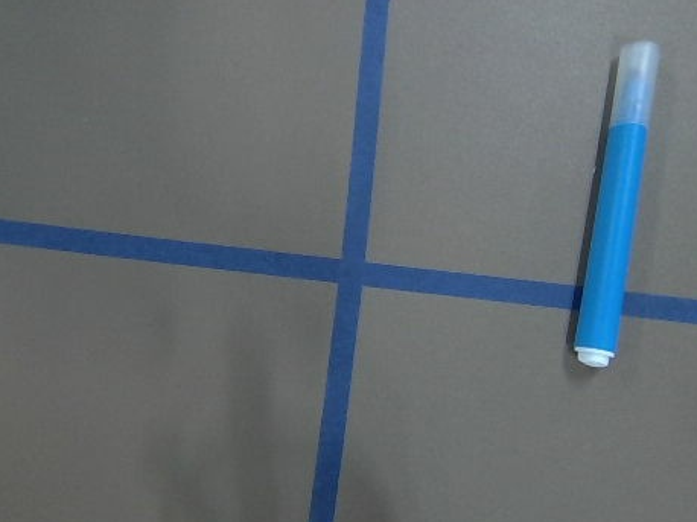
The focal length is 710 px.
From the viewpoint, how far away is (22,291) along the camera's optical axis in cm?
28.8

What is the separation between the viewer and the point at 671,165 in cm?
30.0

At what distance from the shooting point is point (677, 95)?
0.304 metres

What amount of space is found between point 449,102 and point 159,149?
4.89 inches

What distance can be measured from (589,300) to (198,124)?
0.176 m

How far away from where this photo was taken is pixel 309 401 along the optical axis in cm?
28.4

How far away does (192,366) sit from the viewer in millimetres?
285

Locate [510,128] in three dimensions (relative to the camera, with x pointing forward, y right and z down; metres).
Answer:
(0.300, 0.068, -0.056)

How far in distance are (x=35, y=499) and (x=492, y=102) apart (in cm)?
24.8

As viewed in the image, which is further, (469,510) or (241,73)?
(241,73)

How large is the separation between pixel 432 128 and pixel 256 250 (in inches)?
3.55

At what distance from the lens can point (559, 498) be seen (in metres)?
0.280

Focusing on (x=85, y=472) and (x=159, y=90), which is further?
(x=159, y=90)

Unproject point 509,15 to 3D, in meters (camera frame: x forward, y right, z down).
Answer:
(0.308, 0.069, -0.105)

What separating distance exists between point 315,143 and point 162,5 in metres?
0.091

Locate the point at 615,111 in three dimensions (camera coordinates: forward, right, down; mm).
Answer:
(295, 109, -61)

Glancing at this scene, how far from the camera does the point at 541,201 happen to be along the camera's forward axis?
29.6 cm

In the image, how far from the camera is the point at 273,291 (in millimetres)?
290

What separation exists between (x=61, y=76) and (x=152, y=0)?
5.1cm

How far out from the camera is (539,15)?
0.308 metres
